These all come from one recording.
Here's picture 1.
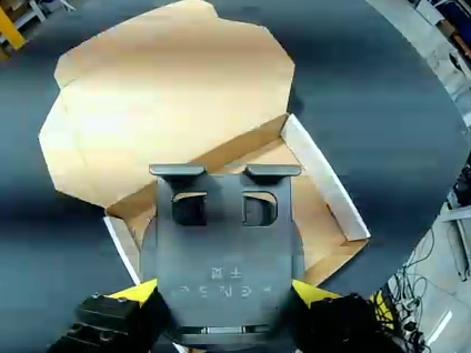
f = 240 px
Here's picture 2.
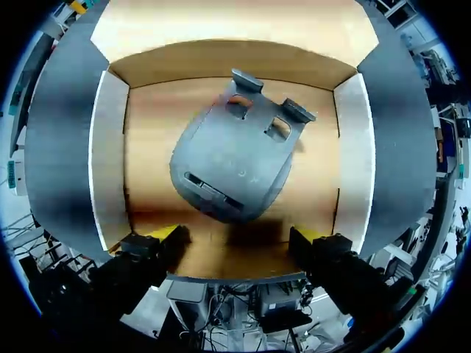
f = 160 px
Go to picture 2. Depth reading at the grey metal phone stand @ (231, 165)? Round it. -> 0.09m
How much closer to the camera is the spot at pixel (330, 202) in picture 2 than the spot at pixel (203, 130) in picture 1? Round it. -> 0.08m
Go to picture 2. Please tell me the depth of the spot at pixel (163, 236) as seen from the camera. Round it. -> 0.08m
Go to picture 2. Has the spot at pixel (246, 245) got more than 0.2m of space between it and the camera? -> No
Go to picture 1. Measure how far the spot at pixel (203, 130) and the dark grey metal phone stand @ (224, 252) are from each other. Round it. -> 0.13m
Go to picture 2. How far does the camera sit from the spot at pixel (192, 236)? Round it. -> 0.11m
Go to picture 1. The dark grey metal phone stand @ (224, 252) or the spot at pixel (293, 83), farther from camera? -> The spot at pixel (293, 83)
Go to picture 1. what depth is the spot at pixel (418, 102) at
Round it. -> 0.30m
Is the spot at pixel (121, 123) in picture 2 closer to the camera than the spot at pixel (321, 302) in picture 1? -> No
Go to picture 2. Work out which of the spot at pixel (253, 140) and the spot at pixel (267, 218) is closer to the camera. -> The spot at pixel (253, 140)
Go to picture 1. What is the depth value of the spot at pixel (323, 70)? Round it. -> 0.29m
